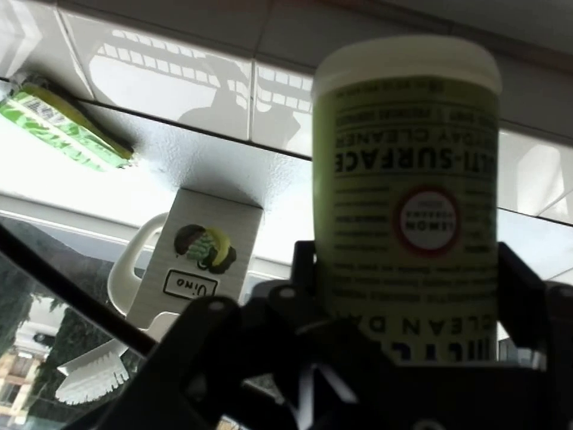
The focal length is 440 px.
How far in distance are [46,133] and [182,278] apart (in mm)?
205

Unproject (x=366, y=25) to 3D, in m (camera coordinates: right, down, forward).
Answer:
(0.069, -0.162, 0.371)

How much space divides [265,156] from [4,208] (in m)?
0.499

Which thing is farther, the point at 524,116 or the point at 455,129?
the point at 524,116

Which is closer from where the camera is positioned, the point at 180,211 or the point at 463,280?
the point at 463,280

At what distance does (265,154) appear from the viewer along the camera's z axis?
44.8cm

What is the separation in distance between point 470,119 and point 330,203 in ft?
0.165

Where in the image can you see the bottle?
(407, 149)

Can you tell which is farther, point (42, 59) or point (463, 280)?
point (42, 59)

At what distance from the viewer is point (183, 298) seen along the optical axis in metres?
0.496

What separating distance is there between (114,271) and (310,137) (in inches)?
11.34

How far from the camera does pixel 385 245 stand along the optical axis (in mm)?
128

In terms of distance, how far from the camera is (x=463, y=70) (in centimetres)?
12.9

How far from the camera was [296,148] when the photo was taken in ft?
1.403

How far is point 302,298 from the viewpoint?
0.389 ft

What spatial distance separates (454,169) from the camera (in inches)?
5.02

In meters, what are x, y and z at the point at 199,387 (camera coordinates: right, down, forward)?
(-0.018, 0.035, 0.090)

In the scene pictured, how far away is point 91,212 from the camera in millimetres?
702
